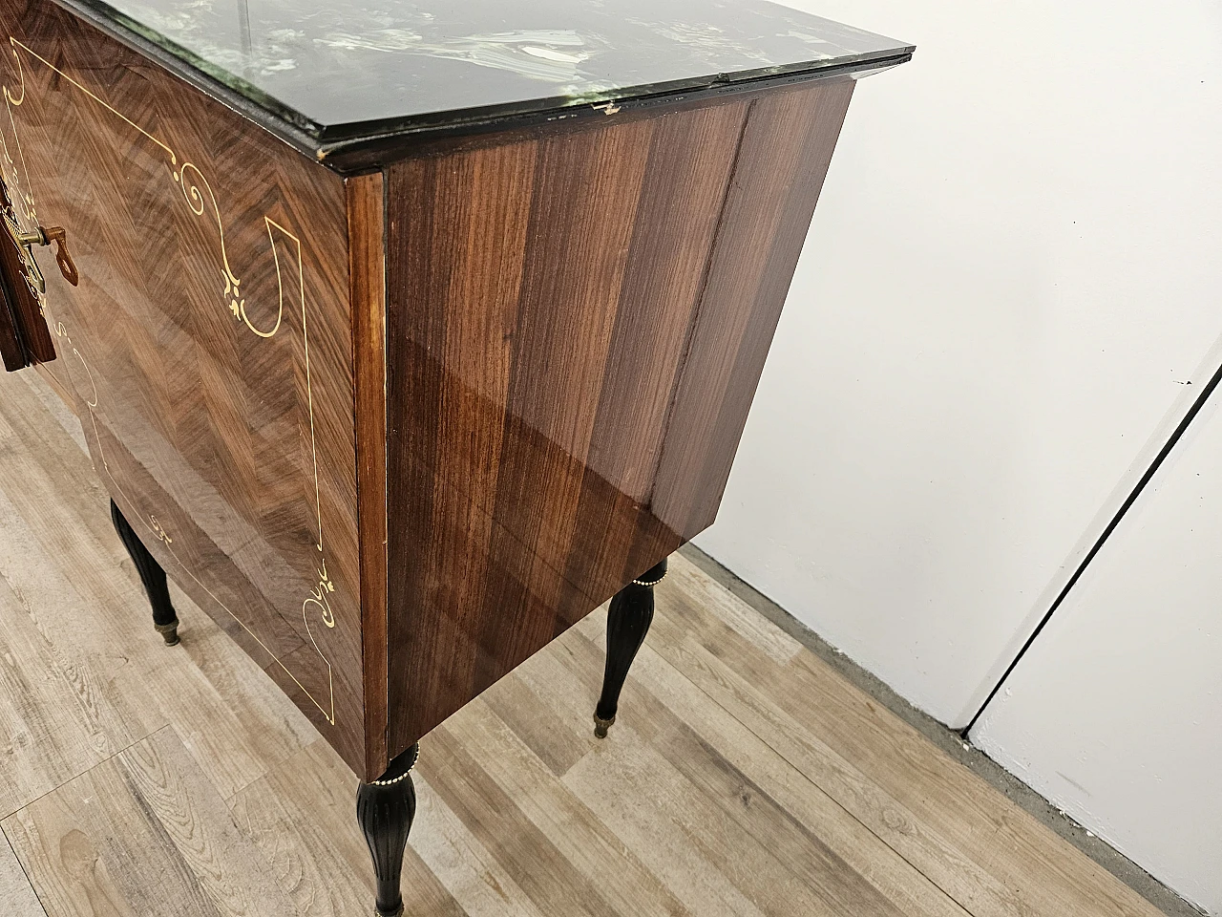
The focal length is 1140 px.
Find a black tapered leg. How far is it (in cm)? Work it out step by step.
Pixel: (624, 641)
Opposite edges: (597, 735), (663, 560)
Apparent span = sqrt((663 - 597)^2 + (735 - 560)^2) = 187 px
True span: about 21.0 cm
Depth = focal length * true span / apparent span = 1140 * 21.0 / 187 = 128.0 cm
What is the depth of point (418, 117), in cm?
59.1
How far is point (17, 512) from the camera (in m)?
1.601
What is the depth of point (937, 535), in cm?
140.3
